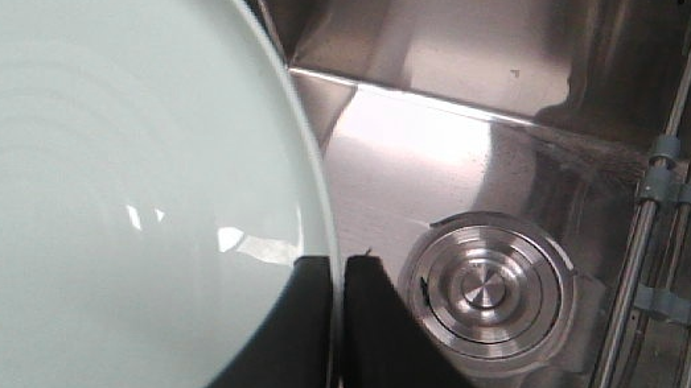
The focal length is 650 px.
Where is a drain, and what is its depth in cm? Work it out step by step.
Location: (486, 280)
Edges: (432, 231), (555, 347)
Span in the image = sqrt((555 - 432)**2 + (347 - 231)**2) = 169 px
Real span ~ 13.1 cm
Depth = focal length * real span / span in the image = 650 * 13.1 / 169 = 50.4 cm
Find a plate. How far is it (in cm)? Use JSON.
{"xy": [122, 190], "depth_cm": 16.9}
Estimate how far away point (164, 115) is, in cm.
16.9
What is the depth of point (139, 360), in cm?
16.2
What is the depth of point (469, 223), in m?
0.551
